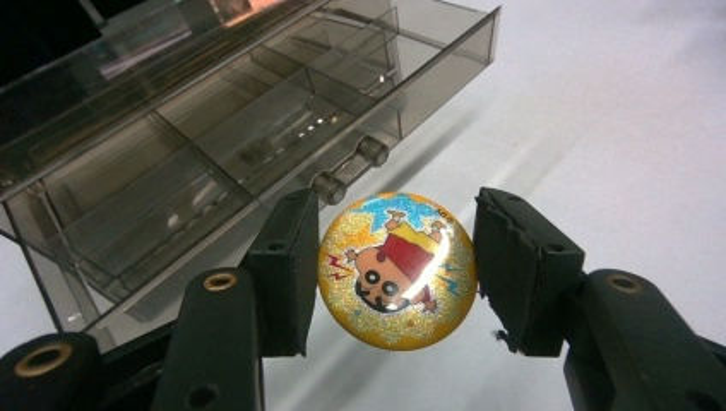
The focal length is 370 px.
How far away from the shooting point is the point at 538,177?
0.759 ft

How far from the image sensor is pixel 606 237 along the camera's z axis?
197 mm

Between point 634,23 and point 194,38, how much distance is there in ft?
1.174

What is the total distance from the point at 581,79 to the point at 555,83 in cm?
1.8

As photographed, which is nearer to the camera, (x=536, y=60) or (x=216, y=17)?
(x=216, y=17)

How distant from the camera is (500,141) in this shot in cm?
25.7

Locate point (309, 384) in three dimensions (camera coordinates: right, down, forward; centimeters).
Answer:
(-2.6, 8.7, 18.0)

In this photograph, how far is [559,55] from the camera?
0.305m

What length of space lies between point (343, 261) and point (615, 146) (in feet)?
0.737

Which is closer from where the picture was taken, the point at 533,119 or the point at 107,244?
the point at 107,244

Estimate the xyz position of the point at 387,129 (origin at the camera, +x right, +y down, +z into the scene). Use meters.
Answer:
(0.011, -0.034, 0.165)

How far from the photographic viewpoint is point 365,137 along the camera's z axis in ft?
0.509

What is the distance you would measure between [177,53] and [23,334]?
0.210 metres

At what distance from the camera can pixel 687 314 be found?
0.167 m

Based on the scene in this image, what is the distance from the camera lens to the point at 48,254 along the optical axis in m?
0.160

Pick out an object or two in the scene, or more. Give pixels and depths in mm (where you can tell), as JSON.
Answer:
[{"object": "box", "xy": [213, 129]}, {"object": "round glittery gold badge", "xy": [394, 273], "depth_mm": 89}]

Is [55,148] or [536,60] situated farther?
[536,60]

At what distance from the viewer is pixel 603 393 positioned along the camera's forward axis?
0.061 metres
